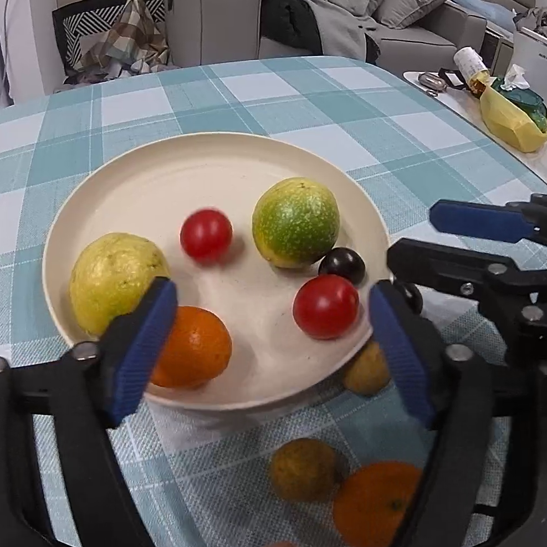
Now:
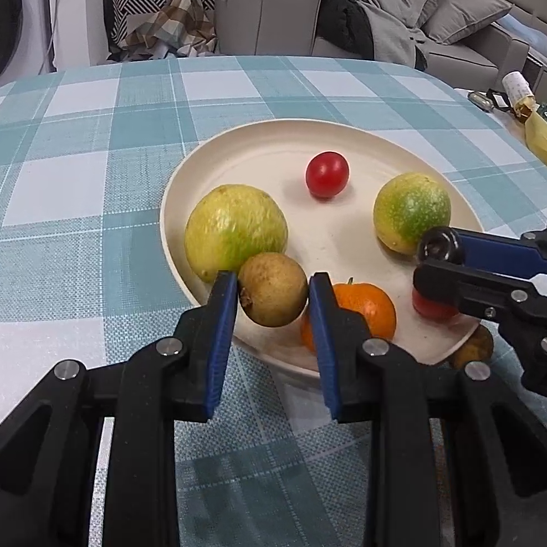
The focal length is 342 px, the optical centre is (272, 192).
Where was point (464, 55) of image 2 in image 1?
[419, 36]
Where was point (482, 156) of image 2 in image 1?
[415, 142]
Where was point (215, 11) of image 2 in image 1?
[165, 22]
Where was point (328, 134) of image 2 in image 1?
[223, 146]
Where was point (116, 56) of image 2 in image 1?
[73, 79]
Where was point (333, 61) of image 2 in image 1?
[259, 62]
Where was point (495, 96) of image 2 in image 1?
[449, 74]
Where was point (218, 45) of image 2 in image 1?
[170, 56]
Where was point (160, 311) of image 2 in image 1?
[54, 337]
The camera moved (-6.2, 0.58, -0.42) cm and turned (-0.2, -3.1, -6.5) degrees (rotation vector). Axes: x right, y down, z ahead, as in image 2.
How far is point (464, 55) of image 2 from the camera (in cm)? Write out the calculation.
Match in image 1: (419, 36)
Lens distortion: too large to triangulate
Estimated depth ≈ 120.0 cm
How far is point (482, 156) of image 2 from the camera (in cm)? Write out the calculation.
Match in image 1: (415, 142)
Lens distortion: too large to triangulate
Estimated depth ≈ 32.5 cm
